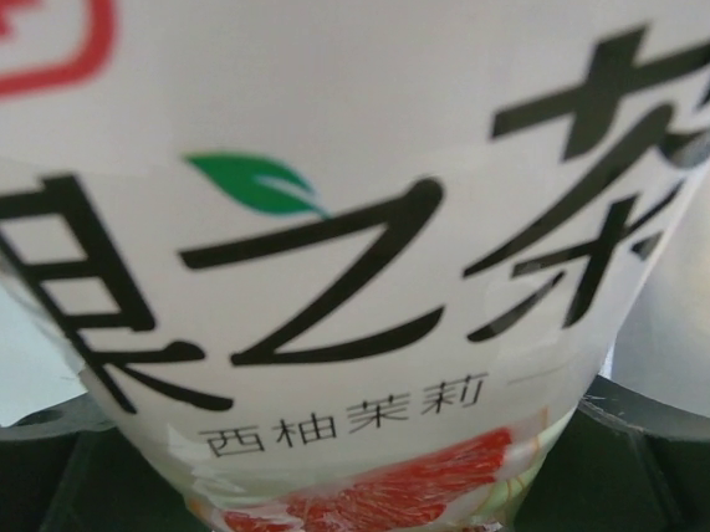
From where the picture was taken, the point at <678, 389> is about 36.8 centimeters away.
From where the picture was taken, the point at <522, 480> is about 8.3 centimeters away.
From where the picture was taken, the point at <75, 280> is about 5.2 centimeters away.
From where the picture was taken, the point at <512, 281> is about 5.5 centimeters away.
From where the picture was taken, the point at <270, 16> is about 4.1 centimeters away.
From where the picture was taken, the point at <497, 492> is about 8.3 centimeters away.
